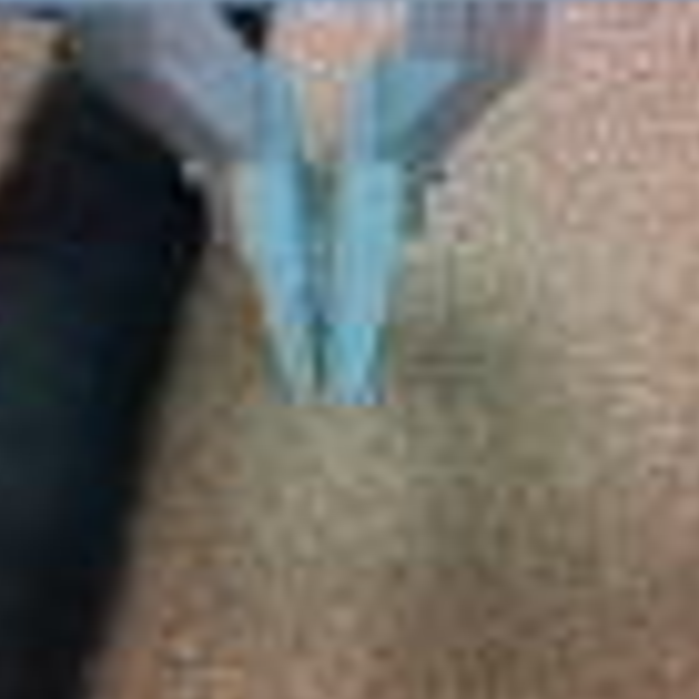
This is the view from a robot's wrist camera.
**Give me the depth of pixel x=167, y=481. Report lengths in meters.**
Pixel x=167, y=481 lies at roughly 0.301 meters from the camera.

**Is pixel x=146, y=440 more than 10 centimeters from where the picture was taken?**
Yes

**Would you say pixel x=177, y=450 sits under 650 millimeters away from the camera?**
Yes

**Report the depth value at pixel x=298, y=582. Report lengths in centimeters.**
The depth of pixel x=298, y=582 is 27.6 centimeters.

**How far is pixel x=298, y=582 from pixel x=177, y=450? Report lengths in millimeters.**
The segment joining pixel x=298, y=582 and pixel x=177, y=450 has a length of 56 millimeters.

